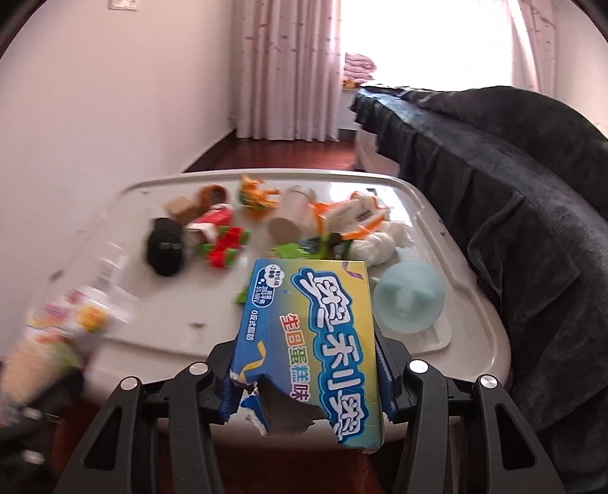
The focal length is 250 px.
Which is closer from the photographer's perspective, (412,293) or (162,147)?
(412,293)

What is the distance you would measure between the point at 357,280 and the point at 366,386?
0.152 feet

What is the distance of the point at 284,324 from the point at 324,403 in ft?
0.11

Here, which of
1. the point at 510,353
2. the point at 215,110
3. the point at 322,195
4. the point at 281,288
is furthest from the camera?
the point at 215,110

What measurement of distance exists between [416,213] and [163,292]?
1.263 ft

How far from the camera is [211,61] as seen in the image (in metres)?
1.19

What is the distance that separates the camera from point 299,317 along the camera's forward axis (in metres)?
0.09

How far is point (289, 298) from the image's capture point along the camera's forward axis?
9.6 cm

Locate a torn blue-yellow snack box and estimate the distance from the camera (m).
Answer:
(311, 336), 0.085 m

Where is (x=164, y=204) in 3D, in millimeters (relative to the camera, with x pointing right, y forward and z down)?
(-251, 390, -80)

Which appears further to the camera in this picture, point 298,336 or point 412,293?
point 412,293

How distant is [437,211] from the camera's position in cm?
39.1

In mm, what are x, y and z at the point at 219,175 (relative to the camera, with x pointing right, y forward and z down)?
(-168, 460, -143)

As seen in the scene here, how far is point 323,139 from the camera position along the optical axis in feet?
6.10

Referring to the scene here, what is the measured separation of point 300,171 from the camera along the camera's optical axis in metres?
0.47

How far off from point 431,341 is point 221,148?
70.81 inches

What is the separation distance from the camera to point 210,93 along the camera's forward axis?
130.5 cm

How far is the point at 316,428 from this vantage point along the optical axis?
143 mm
